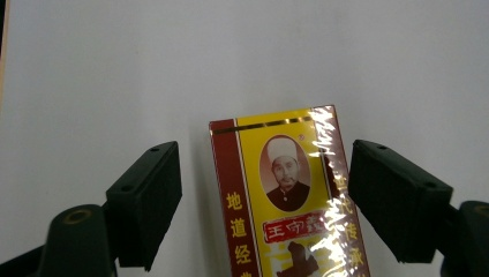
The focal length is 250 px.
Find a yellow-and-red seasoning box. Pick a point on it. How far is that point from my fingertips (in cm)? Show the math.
Where the fingertips would meet: pixel (263, 153), depth: about 11.2 cm
Yellow-and-red seasoning box: pixel (294, 234), depth: about 10.6 cm
Forward = object depth - fingertip depth = 10.6 - 11.2 = -0.6 cm
Right of the fingertips: about 1.3 cm
Down from the fingertips: about 3.4 cm
Total distance = sqrt(forward^2 + right^2 + down^2) = sqrt((-0.6)^2 + 1.3^2 + 3.4^2) = 3.7 cm
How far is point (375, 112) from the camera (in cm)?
14.2
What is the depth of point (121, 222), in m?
0.064
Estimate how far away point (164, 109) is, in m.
0.131
